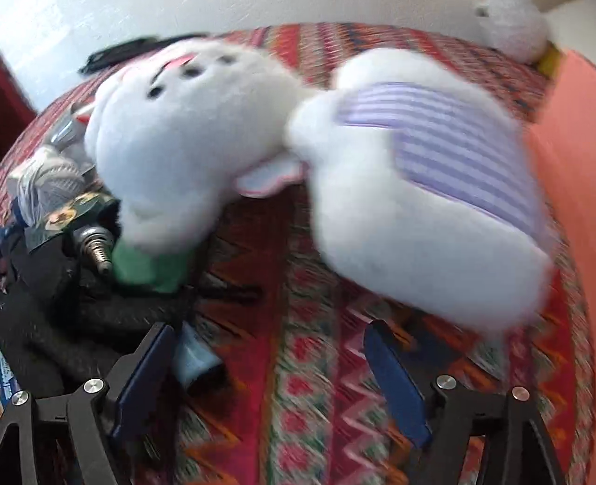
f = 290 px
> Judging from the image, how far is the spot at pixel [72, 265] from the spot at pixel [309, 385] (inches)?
6.0 inches
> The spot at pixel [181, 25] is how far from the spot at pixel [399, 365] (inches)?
27.5 inches
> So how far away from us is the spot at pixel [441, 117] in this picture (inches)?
4.2 inches
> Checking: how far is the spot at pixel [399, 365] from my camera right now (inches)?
3.3 inches
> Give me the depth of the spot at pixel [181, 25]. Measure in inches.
18.1 inches
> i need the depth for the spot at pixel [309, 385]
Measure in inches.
5.5 inches
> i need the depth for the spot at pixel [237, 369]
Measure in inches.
5.7 inches
